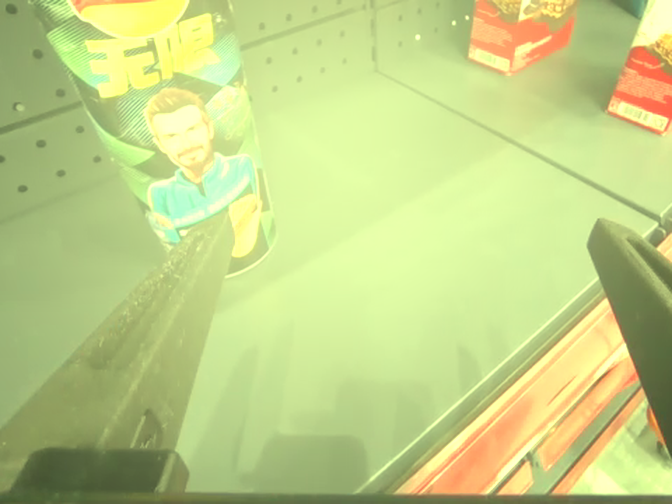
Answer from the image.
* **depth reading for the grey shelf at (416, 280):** 27.9 cm
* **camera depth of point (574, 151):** 34.8 cm
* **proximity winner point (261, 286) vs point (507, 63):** point (261, 286)
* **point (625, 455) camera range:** 94.9 cm
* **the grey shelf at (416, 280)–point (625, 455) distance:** 99.3 cm
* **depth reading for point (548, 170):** 33.5 cm
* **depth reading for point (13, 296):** 31.1 cm
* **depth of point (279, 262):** 30.1 cm
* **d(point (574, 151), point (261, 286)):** 26.2 cm
